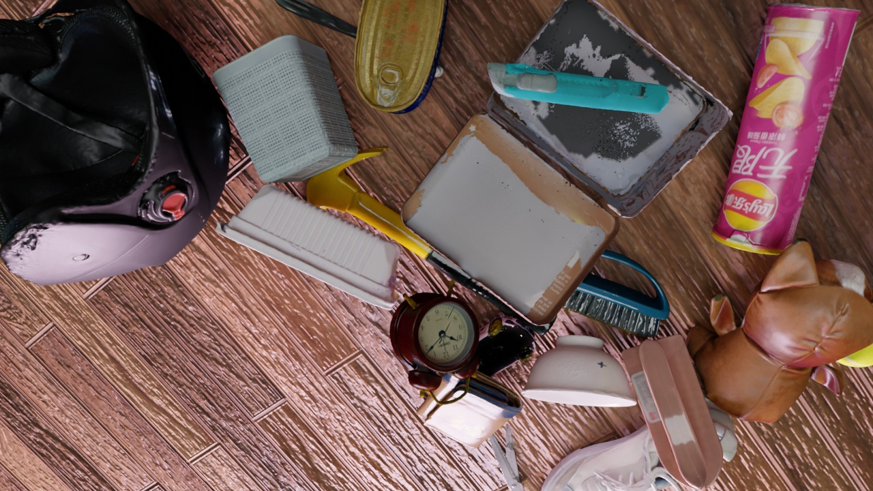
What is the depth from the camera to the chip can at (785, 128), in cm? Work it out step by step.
Edges: (815, 6), (744, 250)
True span parallel to the image plane ≈ 22.7 cm
Span in the image = √((815 − 744)² + (250 − 6)²) = 254 px
Focal length ≈ 630 px
Distance = focal length × true span ÷ span in the image = 630 × 22.7 ÷ 254 = 56.3 cm
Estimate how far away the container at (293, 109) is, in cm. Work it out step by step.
Edges: (259, 47), (319, 173)
True span parallel to the image plane ≈ 13.3 cm
Span in the image = √((319 − 259)² + (173 − 47)²) = 140 px
Distance = focal length × true span ÷ span in the image = 630 × 13.3 ÷ 140 = 59.9 cm
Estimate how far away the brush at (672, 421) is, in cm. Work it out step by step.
Edges: (649, 340), (703, 488)
True span parallel to the image plane ≈ 15.5 cm
Span in the image = √((703 − 649)² + (488 − 340)²) = 158 px
Distance = focal length × true span ÷ span in the image = 630 × 15.5 ÷ 158 = 61.8 cm
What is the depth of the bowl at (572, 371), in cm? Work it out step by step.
Edges: (521, 393), (635, 398)
True span parallel to the image plane ≈ 12.1 cm
Span in the image = √((635 − 521)² + (398 − 393)²) = 114 px
Distance = focal length × true span ÷ span in the image = 630 × 12.1 ÷ 114 = 66.9 cm
